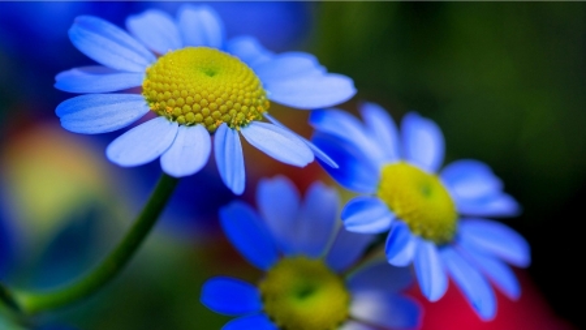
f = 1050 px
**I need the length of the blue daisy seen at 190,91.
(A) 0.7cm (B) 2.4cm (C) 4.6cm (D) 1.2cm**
B

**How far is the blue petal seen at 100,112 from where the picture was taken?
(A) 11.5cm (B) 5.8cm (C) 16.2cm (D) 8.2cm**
D

